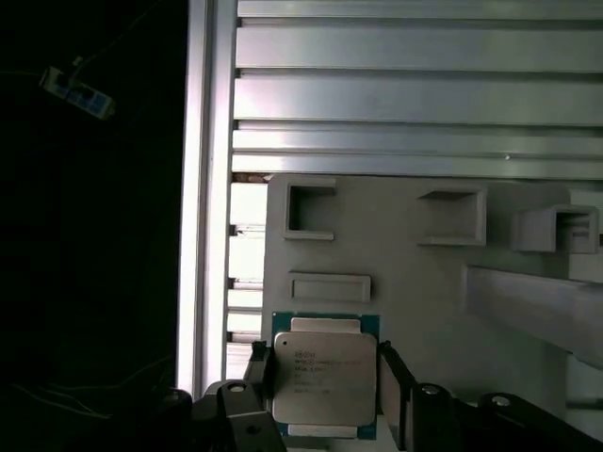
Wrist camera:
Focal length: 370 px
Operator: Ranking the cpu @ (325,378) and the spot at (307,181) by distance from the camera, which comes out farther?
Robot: My answer is the spot at (307,181).
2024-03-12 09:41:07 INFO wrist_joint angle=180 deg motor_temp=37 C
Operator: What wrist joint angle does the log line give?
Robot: The log line gives a wrist joint angle of 180 degrees.
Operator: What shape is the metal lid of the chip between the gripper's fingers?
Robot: Roughly square with rounded corners
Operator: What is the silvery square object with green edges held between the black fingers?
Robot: It is a computer processor.
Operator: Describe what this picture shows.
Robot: A black gripper holds a computer processor over a grey plate with raised holders, which sits on a ribbed metal surface beside a dark area.
